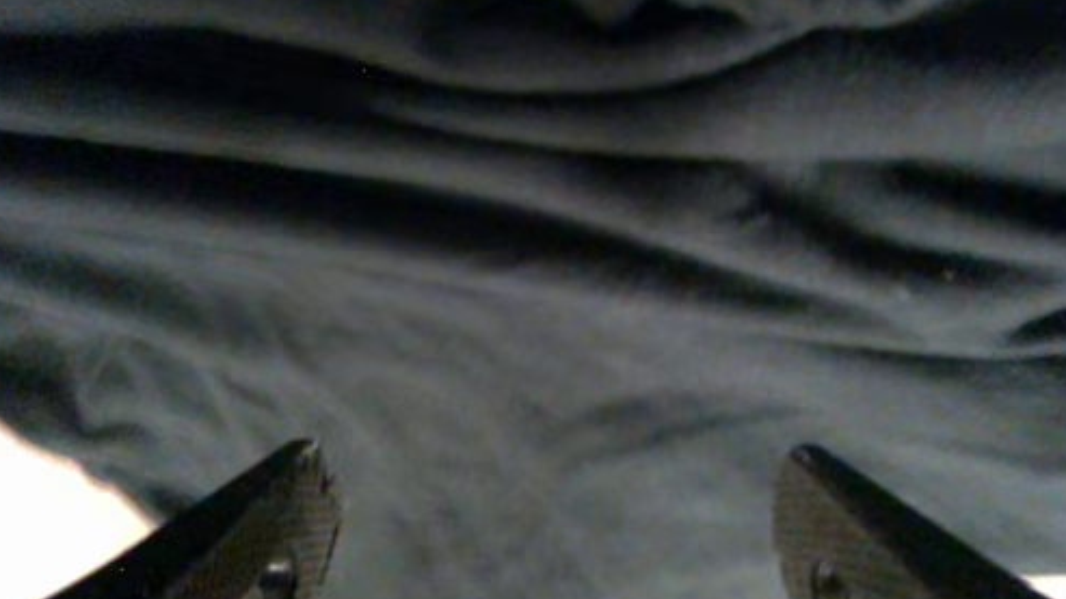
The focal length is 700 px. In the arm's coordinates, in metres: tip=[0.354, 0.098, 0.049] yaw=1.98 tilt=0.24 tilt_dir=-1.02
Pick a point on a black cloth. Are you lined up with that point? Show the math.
Black cloth: at (571, 167)
Where the gripper would land: (621, 271)
Error right in the image ~ -0.010 m
Error up in the image ~ 0.022 m
Image right, in the arm's axes = (cos(yaw), sin(yaw)) = (cos(1.98), sin(1.98)) = (-0.398, 0.917)
Image up, in the arm's axes = (-sin(yaw), cos(yaw)) = (-0.917, -0.398)
Move = error right * image right + error up * image up = -0.010 * (-0.398, 0.917) + 0.022 * (-0.917, -0.398) = (-0.016, -0.018) m
Goal = tip + move = (0.354, 0.098) + (-0.016, -0.018) = (0.338, 0.080) m
Length of the move = sqrt((-0.016)**2 + (-0.018)**2) = 0.024 m
Lined up (within 0.02 m)? 0.024 >= 0.02, so no
